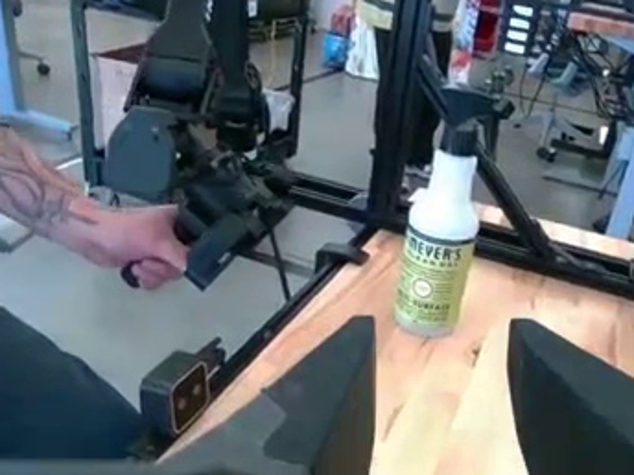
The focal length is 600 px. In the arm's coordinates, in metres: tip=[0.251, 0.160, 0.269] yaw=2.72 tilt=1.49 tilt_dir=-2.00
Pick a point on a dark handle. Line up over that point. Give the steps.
Dark handle: pixel (218, 229)
Spot straight below the gripper: below the image
Error right in the image ≈ -0.137 m
Error up in the image ≈ 0.347 m
Image right, in the arm's axes = (cos(yaw), sin(yaw)) = (cos(2.72), sin(2.72)) = (-0.912, 0.409)
Image up, in the arm's axes = (-sin(yaw), cos(yaw)) = (-0.409, -0.912)
Move = error right × image right + error up × image up = -0.137 × (-0.912, 0.409) + 0.347 × (-0.409, -0.912) = (-0.017, -0.372) m
New position = tip + move = (0.251, 0.160) + (-0.017, -0.372) = (0.234, -0.212) m
Distance to move = √((-0.017)² + (-0.372)²) = 0.372 m
Already lined up (within 0.02 m)? 0.372 ≥ 0.02, so no
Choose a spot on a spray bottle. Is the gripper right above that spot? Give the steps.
Spray bottle: pixel (445, 236)
Spot straight below the gripper: below the image
Error right in the image ≈ 0.055 m
Error up in the image ≈ 0.414 m
Image right, in the arm's axes = (cos(yaw), sin(yaw)) = (cos(2.72), sin(2.72)) = (-0.912, 0.409)
Image up, in the arm's axes = (-sin(yaw), cos(yaw)) = (-0.409, -0.912)
Move = error right × image right + error up × image up = 0.055 × (-0.912, 0.409) + 0.414 × (-0.409, -0.912) = (-0.219, -0.355) m
New position = tip + move = (0.251, 0.160) + (-0.219, -0.355) = (0.032, -0.195) m
Distance to move = √((-0.219)² + (-0.355)²) = 0.417 m
Lined up (within 0.02 m)? 0.417 ≥ 0.02, so no
